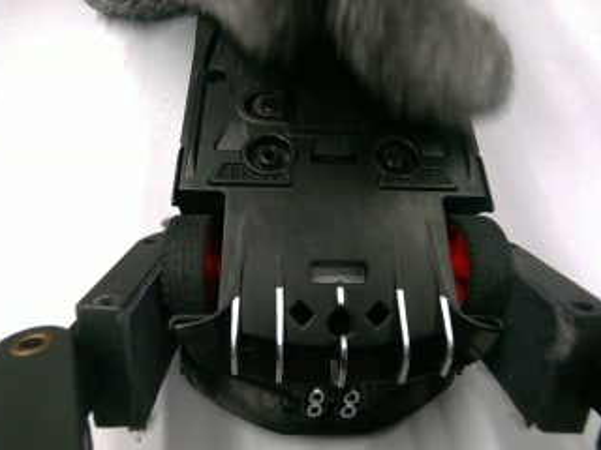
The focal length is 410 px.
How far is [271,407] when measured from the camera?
0.249ft

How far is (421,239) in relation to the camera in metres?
0.074

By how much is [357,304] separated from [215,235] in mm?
30

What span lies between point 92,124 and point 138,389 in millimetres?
100

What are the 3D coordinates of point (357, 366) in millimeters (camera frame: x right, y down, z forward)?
(9, 23, 67)

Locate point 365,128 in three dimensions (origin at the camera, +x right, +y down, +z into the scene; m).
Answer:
(0.013, -0.020, 0.085)

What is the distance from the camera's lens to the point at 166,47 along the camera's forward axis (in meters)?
0.147

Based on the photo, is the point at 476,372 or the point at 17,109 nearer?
the point at 476,372

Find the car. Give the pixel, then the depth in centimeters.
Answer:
(335, 216), 7.5 centimeters

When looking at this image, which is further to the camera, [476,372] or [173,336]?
[476,372]

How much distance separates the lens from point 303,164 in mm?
80

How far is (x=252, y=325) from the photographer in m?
0.065

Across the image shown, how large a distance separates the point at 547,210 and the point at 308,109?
8.0 centimetres

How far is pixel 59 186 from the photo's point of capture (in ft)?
0.394

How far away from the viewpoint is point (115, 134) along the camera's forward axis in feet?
0.424

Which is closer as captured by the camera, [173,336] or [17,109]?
[173,336]

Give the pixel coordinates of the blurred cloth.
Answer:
(408, 47)

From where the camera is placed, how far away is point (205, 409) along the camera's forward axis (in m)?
0.086
